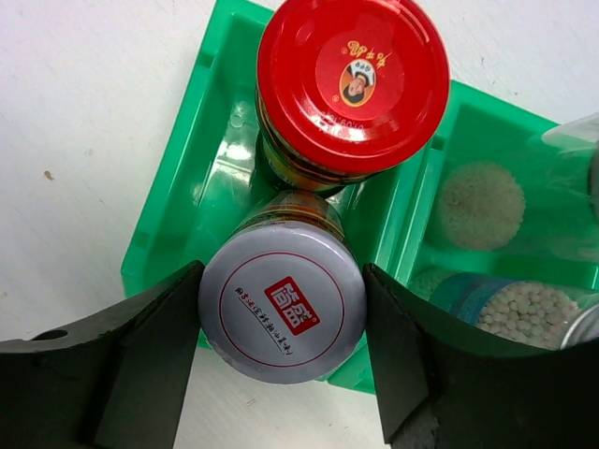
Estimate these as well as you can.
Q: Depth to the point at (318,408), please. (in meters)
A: approximately 0.254 m
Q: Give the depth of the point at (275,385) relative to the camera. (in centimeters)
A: approximately 25.0 cm
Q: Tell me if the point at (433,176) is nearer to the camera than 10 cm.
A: no
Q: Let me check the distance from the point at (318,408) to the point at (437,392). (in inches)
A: approximately 8.2 in
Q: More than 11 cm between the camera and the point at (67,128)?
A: yes
